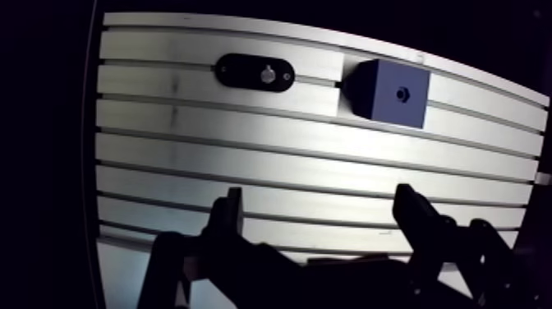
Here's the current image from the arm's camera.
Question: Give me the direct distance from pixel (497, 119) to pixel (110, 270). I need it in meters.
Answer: 0.709 m.

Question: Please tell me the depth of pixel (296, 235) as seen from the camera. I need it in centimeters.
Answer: 46.3 cm.

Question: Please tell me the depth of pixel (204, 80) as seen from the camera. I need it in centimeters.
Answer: 41.0 cm.

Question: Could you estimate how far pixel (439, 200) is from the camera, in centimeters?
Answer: 46.3 cm.

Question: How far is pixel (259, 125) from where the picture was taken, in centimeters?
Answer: 42.5 cm.

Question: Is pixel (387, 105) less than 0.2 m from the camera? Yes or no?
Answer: No.

